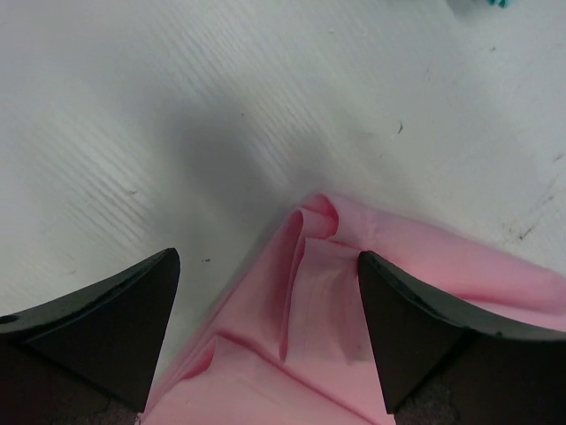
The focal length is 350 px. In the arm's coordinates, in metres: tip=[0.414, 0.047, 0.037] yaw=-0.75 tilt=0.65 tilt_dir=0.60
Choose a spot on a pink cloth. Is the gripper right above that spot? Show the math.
Pink cloth: pixel (281, 356)
Spot straight below the gripper: (264, 241)
Error right in the picture ≈ 0.009 m
Error up in the picture ≈ -0.063 m
Picture right, in the arm's axes = (cos(yaw), sin(yaw)) = (cos(-0.75), sin(-0.75)) = (0.732, -0.682)
Picture up, in the arm's axes = (-sin(yaw), cos(yaw)) = (0.682, 0.732)
Move = error right * picture right + error up * picture up = 0.009 * (0.732, -0.682) + (-0.063) * (0.682, 0.732) = (-0.036, -0.052) m
Goal = tip + move = (0.414, 0.047) + (-0.036, -0.052) = (0.378, -0.005) m
Length of the move = sqrt((-0.036)^2 + (-0.052)^2) = 0.063 m
Lined up (within 0.02 m)? 0.063 >= 0.02, so no
